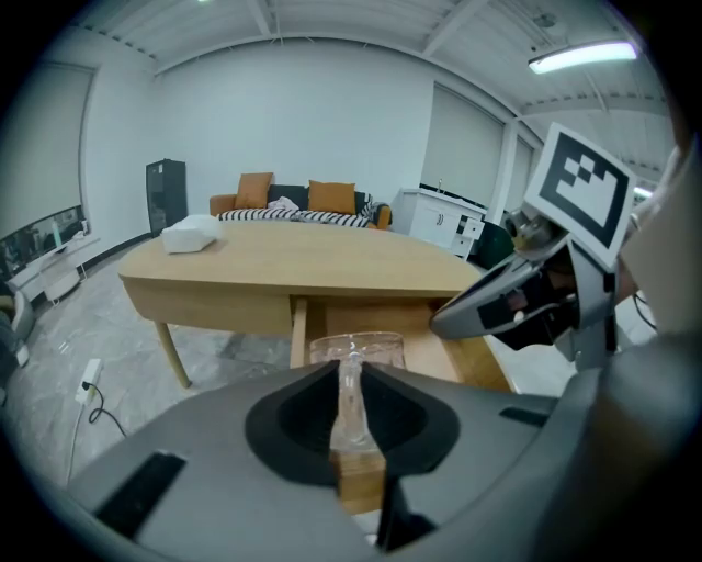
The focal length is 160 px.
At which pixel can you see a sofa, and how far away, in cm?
[296, 199], 170.9 cm

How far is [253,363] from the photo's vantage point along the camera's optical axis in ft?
1.756

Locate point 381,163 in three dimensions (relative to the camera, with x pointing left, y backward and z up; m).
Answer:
(-0.387, -1.750, 1.443)

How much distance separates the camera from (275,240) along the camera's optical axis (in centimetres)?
38.5

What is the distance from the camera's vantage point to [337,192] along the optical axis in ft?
5.509

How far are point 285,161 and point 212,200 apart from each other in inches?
37.09

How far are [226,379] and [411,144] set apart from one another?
2677mm

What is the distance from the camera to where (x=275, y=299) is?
25.7 cm

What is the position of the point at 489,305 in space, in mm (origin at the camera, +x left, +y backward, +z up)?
(-98, -95, -17)

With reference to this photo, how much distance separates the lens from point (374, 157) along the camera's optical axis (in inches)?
67.38

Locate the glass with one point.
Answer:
(354, 357)

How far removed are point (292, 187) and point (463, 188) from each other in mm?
2485

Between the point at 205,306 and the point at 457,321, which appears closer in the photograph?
the point at 457,321

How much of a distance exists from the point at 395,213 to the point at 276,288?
7.103ft

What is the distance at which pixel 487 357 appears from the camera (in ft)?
0.784

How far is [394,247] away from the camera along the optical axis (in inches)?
18.56

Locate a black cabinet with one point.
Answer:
[165, 193]

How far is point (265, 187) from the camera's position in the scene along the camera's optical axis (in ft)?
5.243

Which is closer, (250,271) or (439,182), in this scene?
(250,271)

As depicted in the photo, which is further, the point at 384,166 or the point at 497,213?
the point at 497,213

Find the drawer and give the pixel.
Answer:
(439,343)
